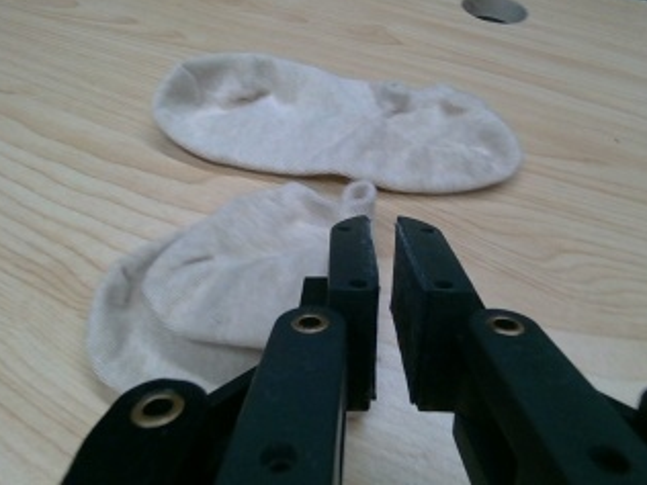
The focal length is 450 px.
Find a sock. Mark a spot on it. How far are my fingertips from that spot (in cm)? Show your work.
Where the fingertips would meet: pixel (380, 265), depth ≈ 11.2 cm
Sock: pixel (263, 113), depth ≈ 22.6 cm
Forward = object depth − fingertip depth = 22.6 − 11.2 = 11.4 cm
Right of the fingertips ≈ -5.1 cm
Down from the fingertips ≈ -7.0 cm
Distance = √(forward² + right² + down²) = √(11.4² + (-5.1)² + (-7.0)²) = 14.3 cm
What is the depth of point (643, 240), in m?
0.19
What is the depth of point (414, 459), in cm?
13.2
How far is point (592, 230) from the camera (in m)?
0.20
